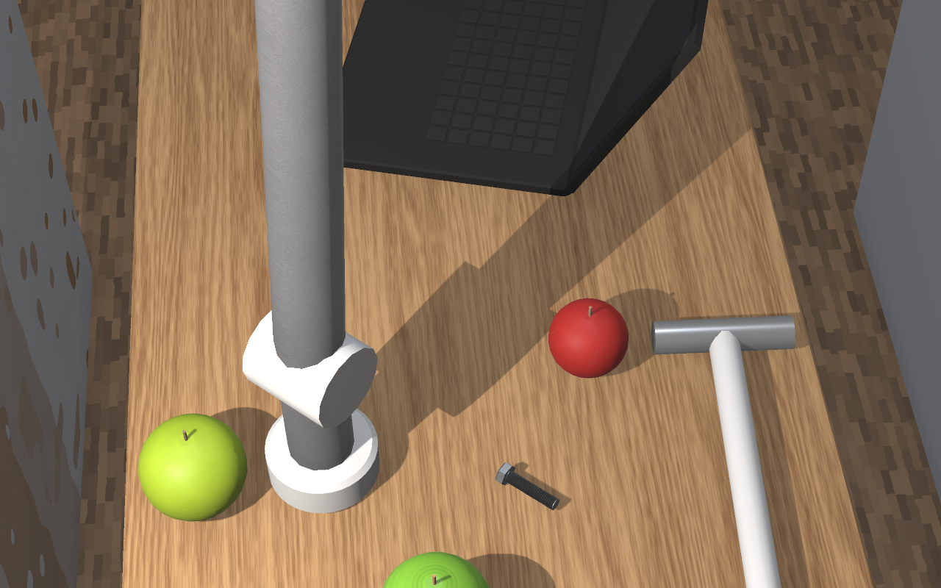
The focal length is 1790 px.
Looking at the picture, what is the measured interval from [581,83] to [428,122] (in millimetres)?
144

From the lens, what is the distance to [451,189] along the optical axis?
1.538 meters

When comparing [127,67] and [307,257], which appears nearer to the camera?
[307,257]

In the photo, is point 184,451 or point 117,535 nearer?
point 184,451

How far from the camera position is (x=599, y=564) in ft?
4.286

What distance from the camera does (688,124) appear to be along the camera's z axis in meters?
1.583

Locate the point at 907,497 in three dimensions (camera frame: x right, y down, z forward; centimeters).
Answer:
(52.1, 24.3, 213.4)

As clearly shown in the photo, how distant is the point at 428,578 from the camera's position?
1217 millimetres

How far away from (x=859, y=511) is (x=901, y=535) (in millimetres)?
56

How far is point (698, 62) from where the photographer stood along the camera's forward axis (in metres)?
1.631

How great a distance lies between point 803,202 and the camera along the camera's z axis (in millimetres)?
2429

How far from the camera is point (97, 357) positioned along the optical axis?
2279 mm

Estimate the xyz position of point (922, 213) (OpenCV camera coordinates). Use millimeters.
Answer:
(532, -95, 2110)

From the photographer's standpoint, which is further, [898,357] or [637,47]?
[898,357]

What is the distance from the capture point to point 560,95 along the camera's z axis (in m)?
1.591

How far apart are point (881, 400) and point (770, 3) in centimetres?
72.9

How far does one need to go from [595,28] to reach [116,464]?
886mm
